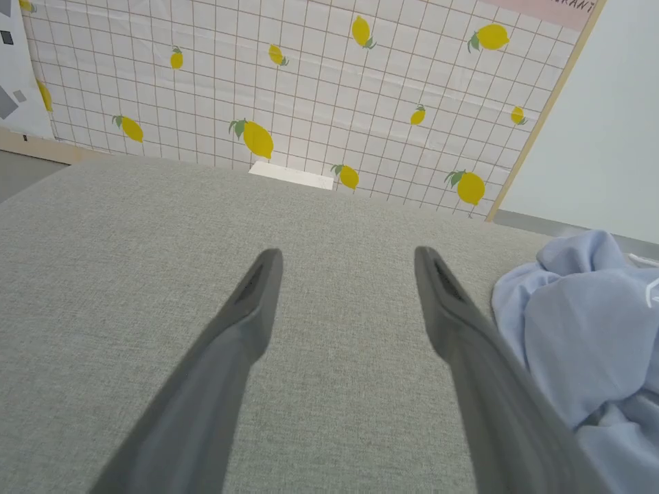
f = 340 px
Determine whether the point at (73, 467) is positioned farther from the camera than the garment at (625, 343). (yes/no)
No.
Along the optical axis, what's the offset from the point at (399, 372) to the point at (566, 219), in mm?
936 mm.
What depth would a depth sensor at the camera report for the point at (12, 457), in mm?
144 mm.
So how far is the point at (399, 372) from the garment at (625, 343), in mm?
127 mm.
What is the true 3D distance from the point at (522, 91) to the point at (566, 219), in mm?
619 mm.
Work out how far the point at (522, 91) is from the camera's viewpoint. I need it in mm.
747 mm.
Range to the point at (140, 389), in mm?
177 mm.
How far is the point at (554, 377) from where the picture was taken, in mm?
200 mm.
